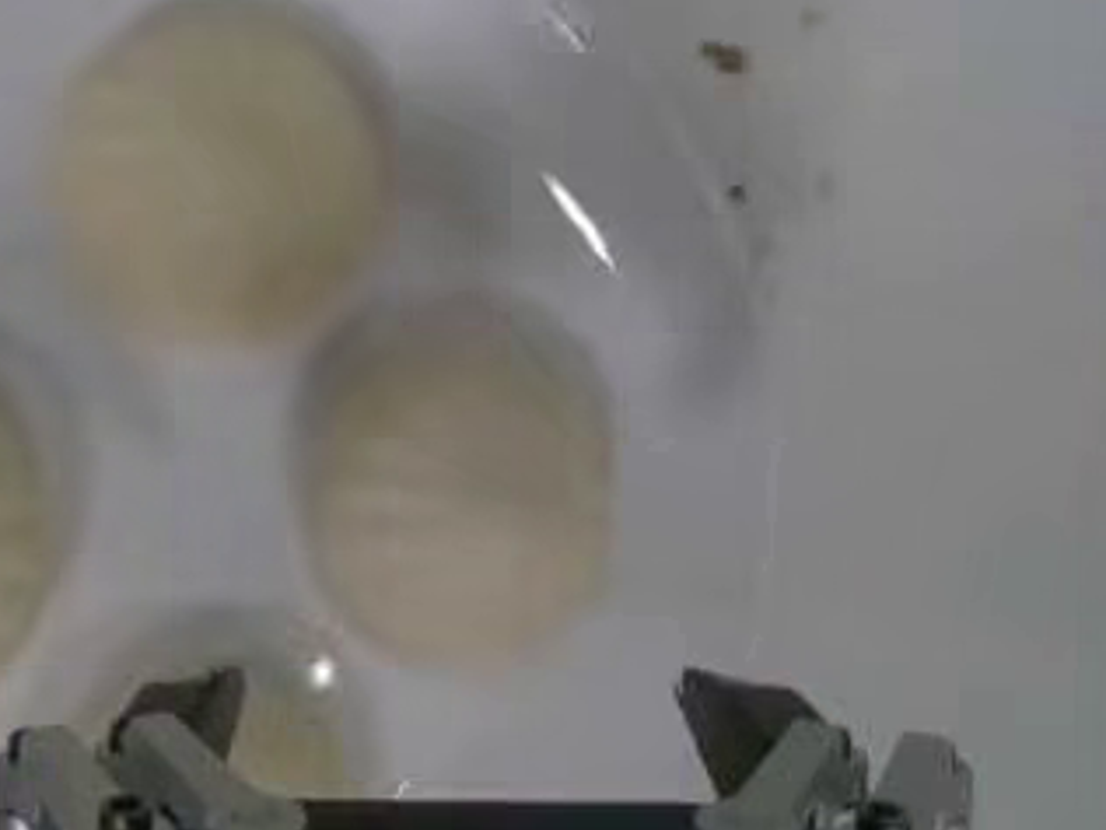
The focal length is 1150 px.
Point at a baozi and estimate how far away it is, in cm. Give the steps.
Location: (453, 464)
Edges: (455, 292), (455, 667)
Size in the image = 667 - 292 = 375 px
Actual size ≈ 9.7 cm
Distance from the camera = focal length * actual size / size in the image = 1150 * 9.7 / 375 = 29.7 cm
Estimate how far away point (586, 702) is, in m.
0.309
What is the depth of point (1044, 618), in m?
0.339
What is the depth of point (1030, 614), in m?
0.338
